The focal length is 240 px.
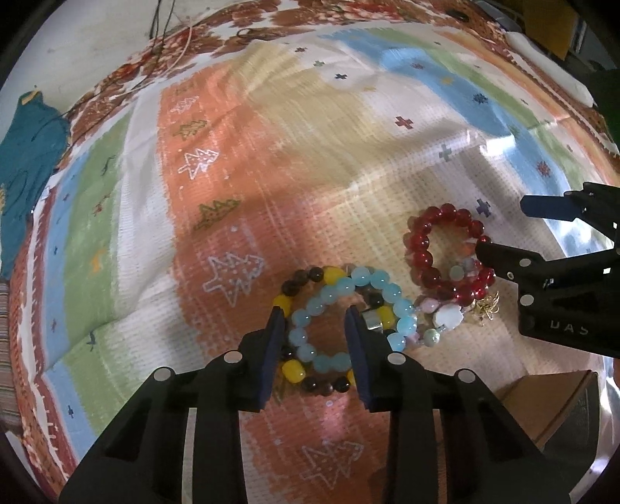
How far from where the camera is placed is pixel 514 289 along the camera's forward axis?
12.7 centimetres

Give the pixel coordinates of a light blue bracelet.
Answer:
(351, 289)

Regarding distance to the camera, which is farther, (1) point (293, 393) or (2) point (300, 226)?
(2) point (300, 226)

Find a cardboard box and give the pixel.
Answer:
(543, 403)

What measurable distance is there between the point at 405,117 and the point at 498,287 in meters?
0.173

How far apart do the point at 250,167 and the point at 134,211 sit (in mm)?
125

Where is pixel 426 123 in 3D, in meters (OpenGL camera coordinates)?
(0.108, 0.127, -0.186)

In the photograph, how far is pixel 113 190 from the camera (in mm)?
196

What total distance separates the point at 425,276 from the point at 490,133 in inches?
7.33

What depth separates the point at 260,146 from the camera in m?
0.193

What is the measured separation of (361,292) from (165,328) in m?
0.132

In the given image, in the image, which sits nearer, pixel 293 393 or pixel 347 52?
pixel 293 393

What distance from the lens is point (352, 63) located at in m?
0.244

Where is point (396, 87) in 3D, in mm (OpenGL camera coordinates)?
(95, 192, -211)

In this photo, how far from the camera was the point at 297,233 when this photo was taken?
156 millimetres

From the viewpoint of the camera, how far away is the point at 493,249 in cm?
11.4

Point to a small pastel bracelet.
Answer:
(446, 316)

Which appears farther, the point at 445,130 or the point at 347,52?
the point at 347,52

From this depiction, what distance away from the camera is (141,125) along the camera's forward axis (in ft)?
0.777

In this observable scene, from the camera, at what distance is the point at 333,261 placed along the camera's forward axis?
5.92 inches

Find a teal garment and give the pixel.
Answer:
[27,163]
